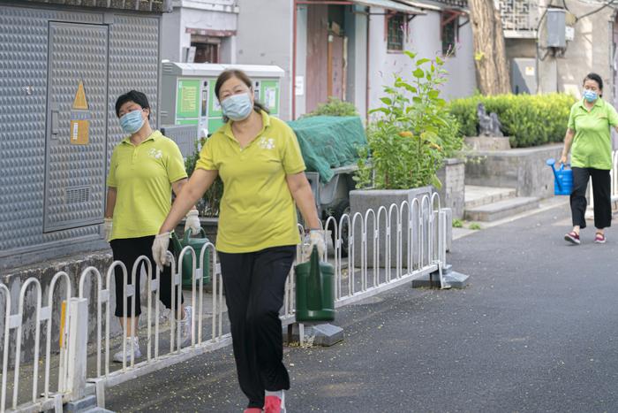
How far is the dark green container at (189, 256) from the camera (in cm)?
797.3
